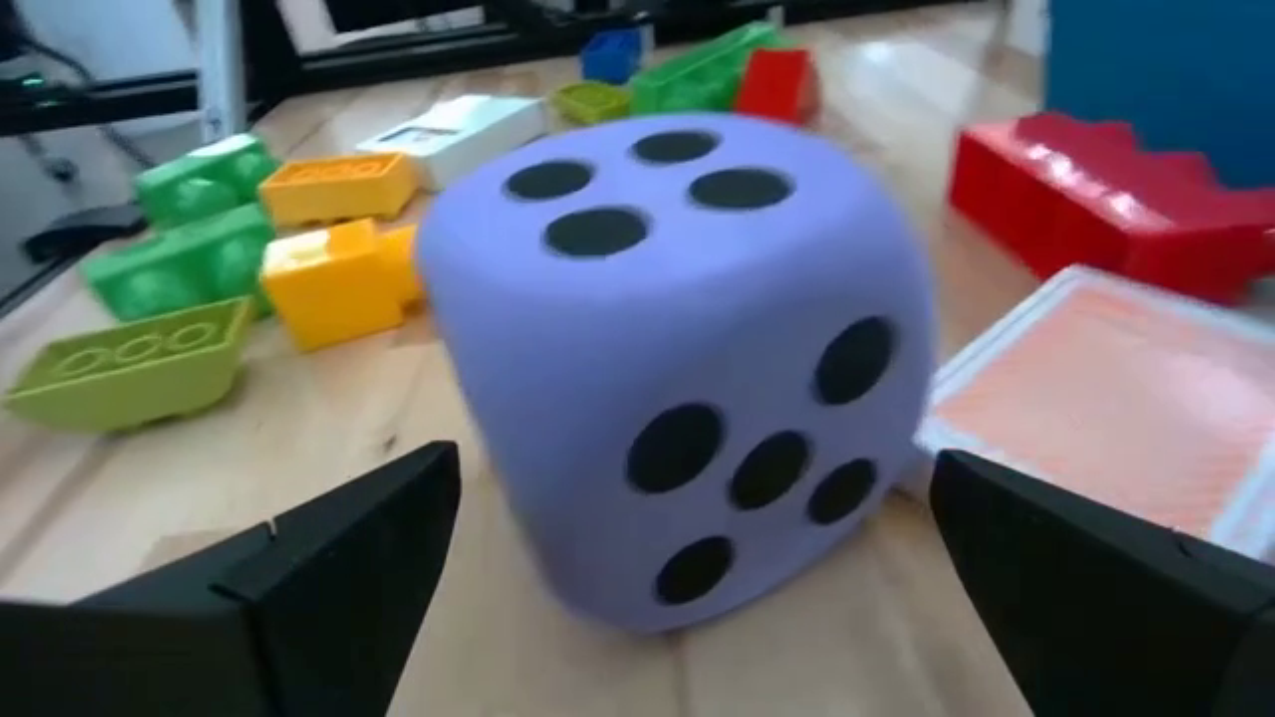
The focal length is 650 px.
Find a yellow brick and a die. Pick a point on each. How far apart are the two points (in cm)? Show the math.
Yellow brick: pixel (339, 305), depth ≈ 22.5 cm
Die: pixel (670, 261), depth ≈ 8.7 cm
Offset across the image ≈ 10.8 cm
Depth offset = 22.5 - 8.7 = 13.8 cm
Distance = sqrt(offset across the image^2 + depth offset^2) = sqrt(10.8^2 + 13.8^2) = 17.5 cm
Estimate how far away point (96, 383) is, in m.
0.190
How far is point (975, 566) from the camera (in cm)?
9.5
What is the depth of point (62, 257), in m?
0.328
